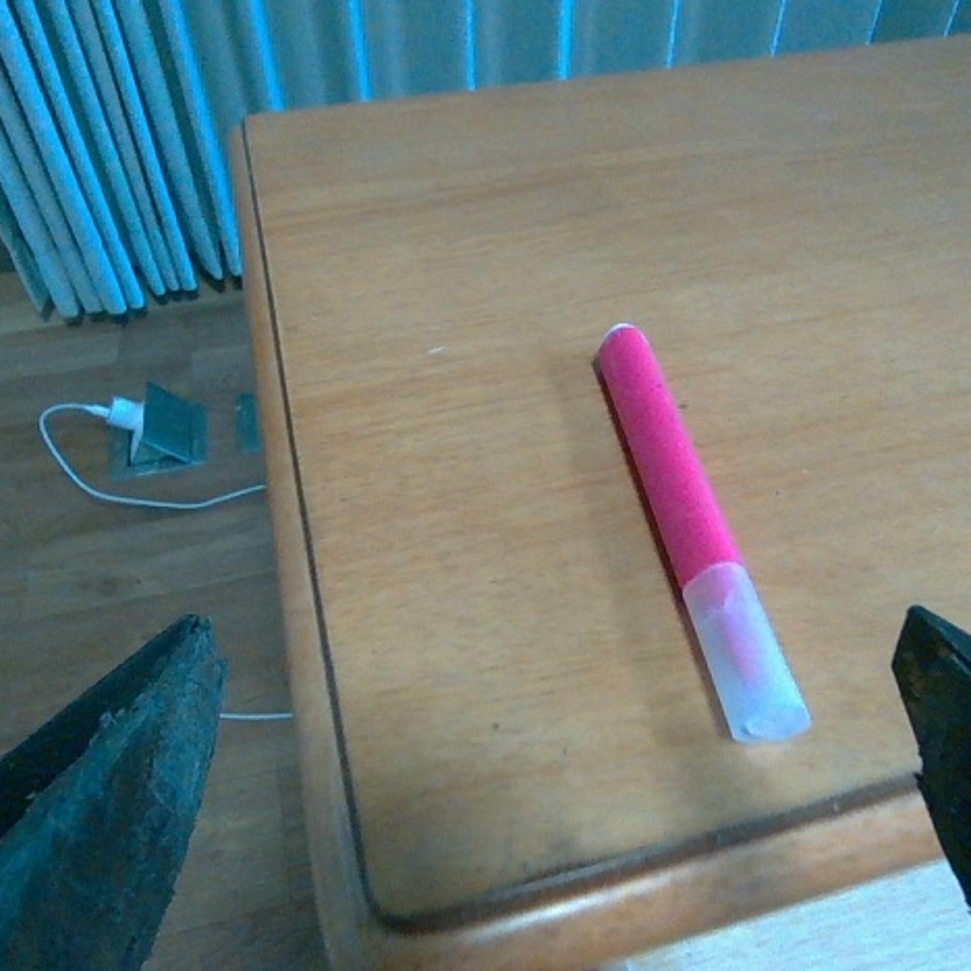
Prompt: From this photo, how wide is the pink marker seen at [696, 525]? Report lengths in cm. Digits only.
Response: 1.6

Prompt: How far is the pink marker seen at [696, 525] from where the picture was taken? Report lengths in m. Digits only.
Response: 0.197

